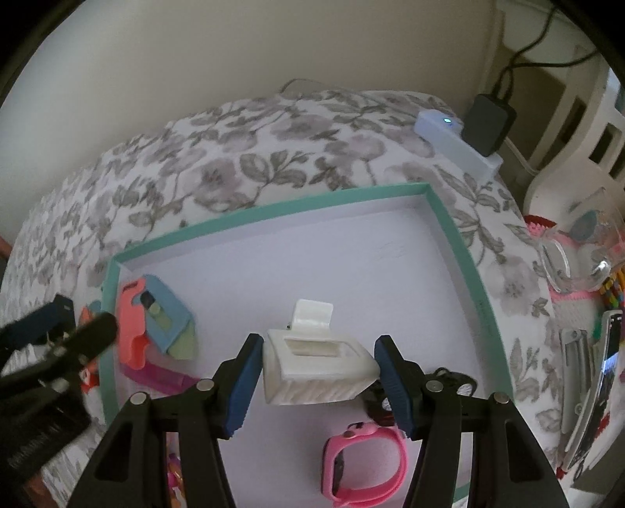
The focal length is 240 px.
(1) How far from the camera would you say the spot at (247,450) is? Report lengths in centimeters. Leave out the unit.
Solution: 12.7
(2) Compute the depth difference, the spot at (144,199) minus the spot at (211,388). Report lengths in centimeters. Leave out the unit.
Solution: 16.0
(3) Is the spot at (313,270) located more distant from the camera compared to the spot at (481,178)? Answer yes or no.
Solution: no
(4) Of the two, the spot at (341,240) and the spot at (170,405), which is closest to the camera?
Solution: spot at (170,405)
